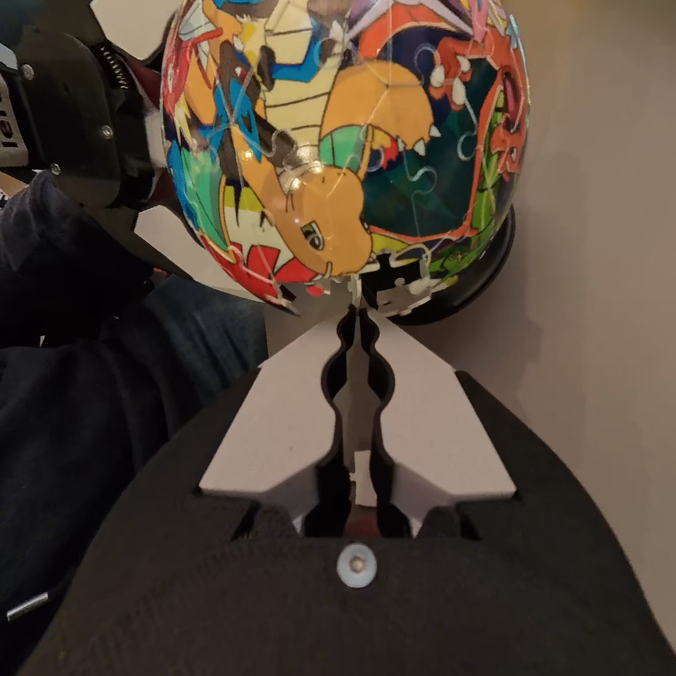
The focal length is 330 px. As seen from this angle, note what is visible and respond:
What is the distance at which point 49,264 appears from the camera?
31.0 centimetres

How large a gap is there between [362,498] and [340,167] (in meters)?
0.14

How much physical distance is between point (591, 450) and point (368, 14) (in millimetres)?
140

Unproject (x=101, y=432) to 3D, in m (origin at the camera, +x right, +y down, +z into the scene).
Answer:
(-0.181, 0.072, 0.265)

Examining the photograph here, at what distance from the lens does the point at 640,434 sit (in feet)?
0.33

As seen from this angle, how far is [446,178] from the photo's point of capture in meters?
0.08

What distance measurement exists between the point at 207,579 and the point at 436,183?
9.3 cm

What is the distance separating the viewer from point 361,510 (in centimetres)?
15.9

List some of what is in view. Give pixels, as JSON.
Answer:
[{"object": "black ring stand", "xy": [496, 271]}]

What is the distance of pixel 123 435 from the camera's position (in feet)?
0.89

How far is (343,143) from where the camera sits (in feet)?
0.25

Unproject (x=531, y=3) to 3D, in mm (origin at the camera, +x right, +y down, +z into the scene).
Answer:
(111, -191, 182)

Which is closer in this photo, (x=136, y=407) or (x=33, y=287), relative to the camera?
(x=136, y=407)

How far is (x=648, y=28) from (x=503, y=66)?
0.414 feet

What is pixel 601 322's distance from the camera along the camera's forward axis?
11.6 centimetres

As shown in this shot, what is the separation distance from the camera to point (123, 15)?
14.2 cm

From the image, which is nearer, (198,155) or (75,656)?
(75,656)

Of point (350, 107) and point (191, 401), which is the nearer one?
point (350, 107)
